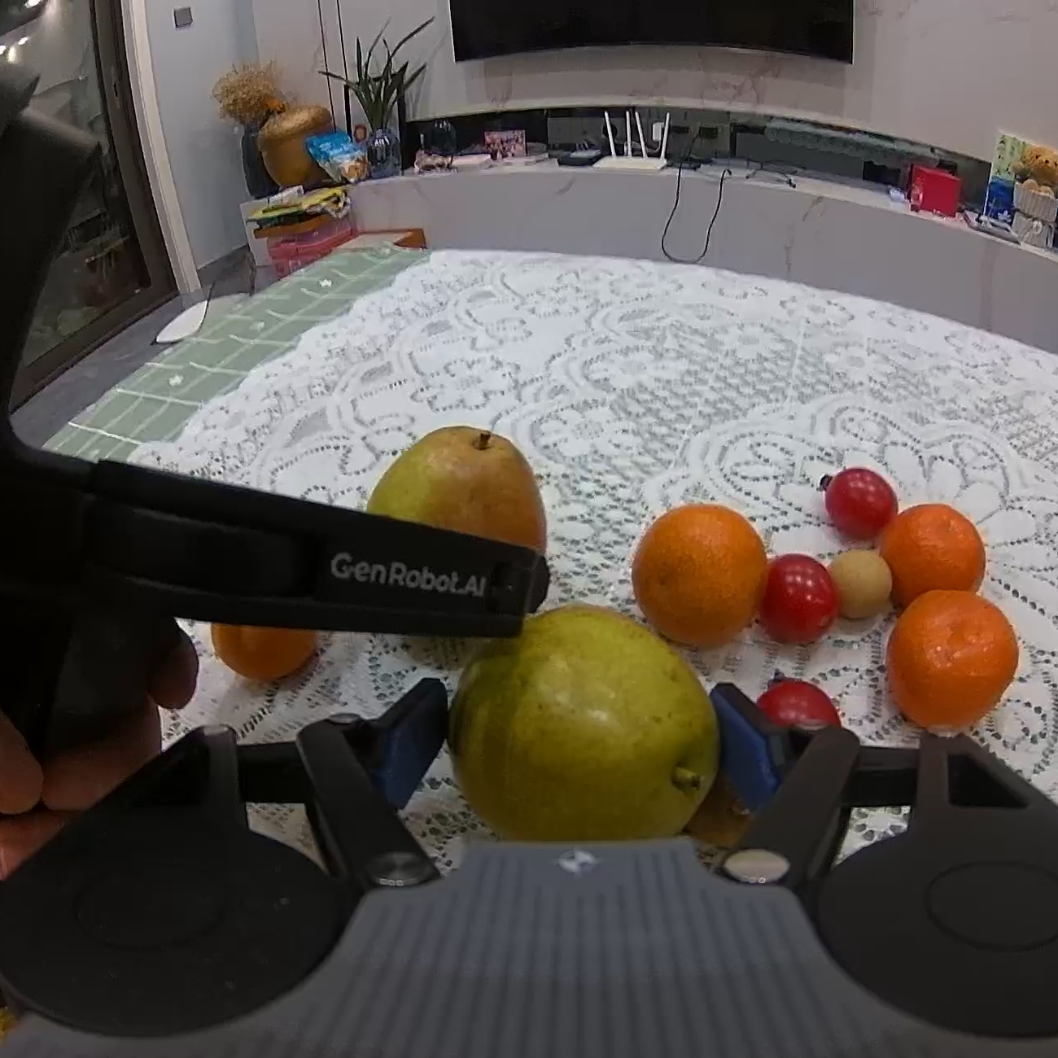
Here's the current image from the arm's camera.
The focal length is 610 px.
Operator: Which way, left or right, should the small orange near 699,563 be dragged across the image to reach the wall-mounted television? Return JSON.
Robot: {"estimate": "left"}
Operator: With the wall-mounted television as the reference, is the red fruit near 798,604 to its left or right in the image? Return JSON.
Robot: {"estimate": "right"}
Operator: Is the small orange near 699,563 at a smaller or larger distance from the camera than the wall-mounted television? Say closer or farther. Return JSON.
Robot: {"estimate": "closer"}
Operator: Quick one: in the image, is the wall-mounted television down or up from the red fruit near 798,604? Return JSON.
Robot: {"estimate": "up"}
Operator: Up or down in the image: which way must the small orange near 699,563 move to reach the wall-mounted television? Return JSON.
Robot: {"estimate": "up"}
